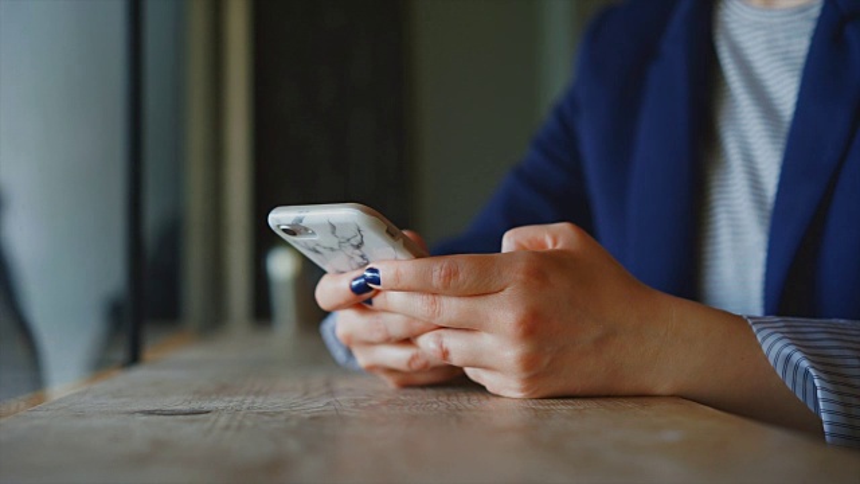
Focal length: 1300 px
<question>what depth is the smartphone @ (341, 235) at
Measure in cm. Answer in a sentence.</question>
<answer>The distance between the lens and the smartphone @ (341, 235) is 70.5 cm.</answer>
